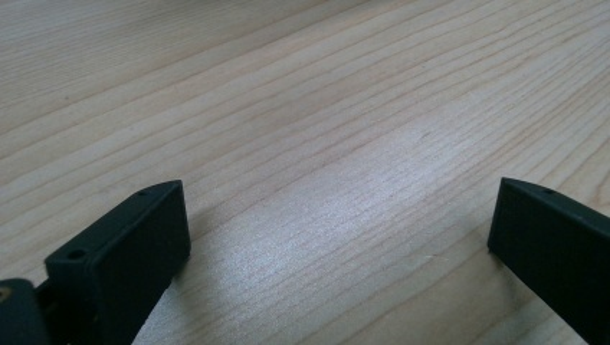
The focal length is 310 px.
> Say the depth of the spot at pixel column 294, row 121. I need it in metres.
0.149 m
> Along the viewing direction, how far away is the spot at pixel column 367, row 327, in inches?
4.3 in
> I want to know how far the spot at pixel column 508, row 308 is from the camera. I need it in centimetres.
11.1 cm
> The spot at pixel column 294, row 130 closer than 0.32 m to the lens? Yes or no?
yes
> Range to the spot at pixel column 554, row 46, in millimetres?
169 mm
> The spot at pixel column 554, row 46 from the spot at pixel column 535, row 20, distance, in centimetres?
2.1 cm
